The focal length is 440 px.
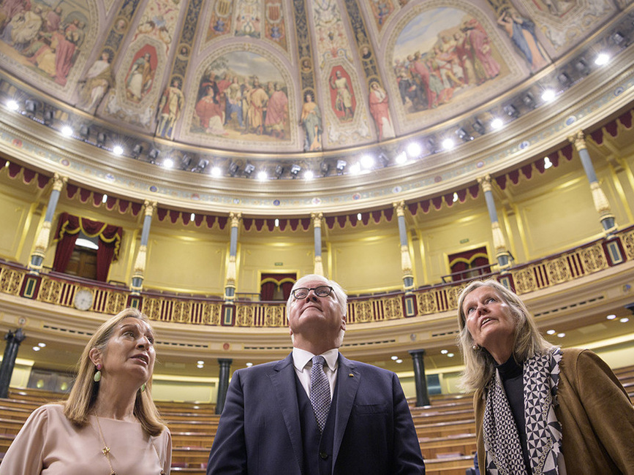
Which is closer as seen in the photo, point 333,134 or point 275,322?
point 275,322

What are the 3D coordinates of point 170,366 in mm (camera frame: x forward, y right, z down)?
(11778, -3921, 3458)

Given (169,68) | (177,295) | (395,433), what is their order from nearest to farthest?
(395,433), (177,295), (169,68)

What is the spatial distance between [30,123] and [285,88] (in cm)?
756

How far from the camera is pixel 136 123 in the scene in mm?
13301

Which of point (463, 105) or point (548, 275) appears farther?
point (463, 105)

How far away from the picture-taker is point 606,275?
341 inches

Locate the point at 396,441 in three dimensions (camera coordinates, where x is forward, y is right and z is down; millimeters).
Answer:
(1825, 328, 842)

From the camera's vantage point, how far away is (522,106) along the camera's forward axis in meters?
12.0

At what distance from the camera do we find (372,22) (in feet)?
45.8

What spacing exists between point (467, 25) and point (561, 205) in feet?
19.4

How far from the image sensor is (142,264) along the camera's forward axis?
456 inches

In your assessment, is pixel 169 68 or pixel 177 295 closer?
pixel 177 295

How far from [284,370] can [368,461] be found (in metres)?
0.50

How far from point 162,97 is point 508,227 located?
11.2m

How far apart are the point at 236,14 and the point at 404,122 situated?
6409 millimetres

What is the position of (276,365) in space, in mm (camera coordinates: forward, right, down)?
(2001, -183, 579)

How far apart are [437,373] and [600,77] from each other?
825 centimetres

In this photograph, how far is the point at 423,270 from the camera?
1375 cm

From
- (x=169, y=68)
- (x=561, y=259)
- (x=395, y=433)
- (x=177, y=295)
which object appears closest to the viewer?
(x=395, y=433)

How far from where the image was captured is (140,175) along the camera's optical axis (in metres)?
12.7

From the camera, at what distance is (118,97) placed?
42.8ft

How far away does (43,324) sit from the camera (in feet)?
31.0
